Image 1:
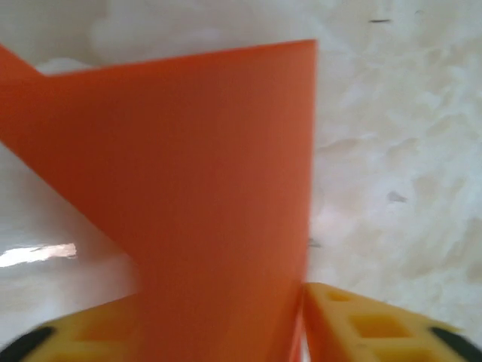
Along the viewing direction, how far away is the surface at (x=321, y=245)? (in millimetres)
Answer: 147 mm.
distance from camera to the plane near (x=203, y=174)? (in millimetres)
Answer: 103 mm.
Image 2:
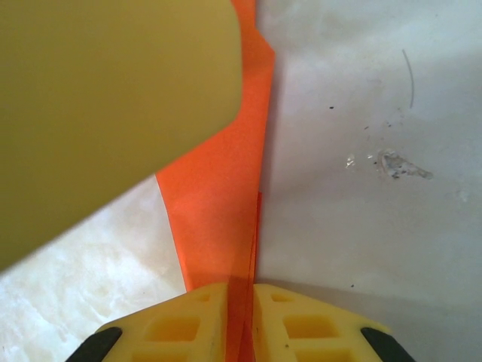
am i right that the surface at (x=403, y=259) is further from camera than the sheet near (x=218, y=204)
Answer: No.
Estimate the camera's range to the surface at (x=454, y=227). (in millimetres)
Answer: 69 mm.
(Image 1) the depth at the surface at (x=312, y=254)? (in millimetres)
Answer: 146 mm.
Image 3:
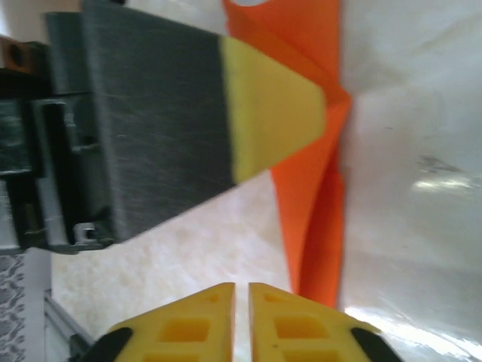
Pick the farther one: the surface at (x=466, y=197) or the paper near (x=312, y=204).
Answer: The paper near (x=312, y=204).
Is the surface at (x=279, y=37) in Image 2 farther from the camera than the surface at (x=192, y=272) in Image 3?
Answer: No.
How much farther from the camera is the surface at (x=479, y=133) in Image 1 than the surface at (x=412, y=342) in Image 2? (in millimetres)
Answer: 92 mm.
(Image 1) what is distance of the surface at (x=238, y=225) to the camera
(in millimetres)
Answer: 111 mm.
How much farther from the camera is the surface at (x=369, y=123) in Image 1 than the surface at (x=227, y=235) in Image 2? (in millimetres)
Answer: 39 mm.
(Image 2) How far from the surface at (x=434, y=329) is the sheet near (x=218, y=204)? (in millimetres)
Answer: 66 mm.
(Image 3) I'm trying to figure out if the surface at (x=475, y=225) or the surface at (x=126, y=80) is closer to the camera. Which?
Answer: The surface at (x=126, y=80).
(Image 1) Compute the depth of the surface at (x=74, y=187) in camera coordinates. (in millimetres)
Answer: 92 mm.
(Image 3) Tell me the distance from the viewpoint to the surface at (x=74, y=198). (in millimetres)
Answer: 76 mm.
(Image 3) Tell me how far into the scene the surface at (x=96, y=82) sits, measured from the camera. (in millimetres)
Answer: 61 mm.
